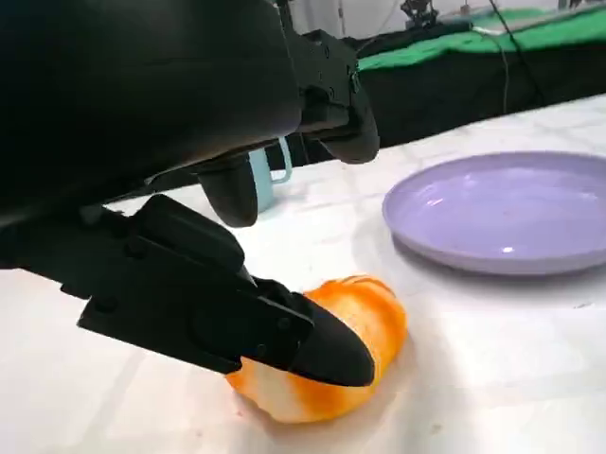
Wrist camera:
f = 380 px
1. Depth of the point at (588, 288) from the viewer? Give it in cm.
Estimated at 22.8 cm.
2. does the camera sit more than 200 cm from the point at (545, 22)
No.
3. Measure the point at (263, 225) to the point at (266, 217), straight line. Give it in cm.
roughly 2.6 cm
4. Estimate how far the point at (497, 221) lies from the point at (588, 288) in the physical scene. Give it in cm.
Around 9.9 cm, point to point.
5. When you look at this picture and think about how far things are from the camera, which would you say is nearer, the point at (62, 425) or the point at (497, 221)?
Looks like the point at (62, 425).
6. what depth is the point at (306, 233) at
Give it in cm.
Close to 39.1 cm.
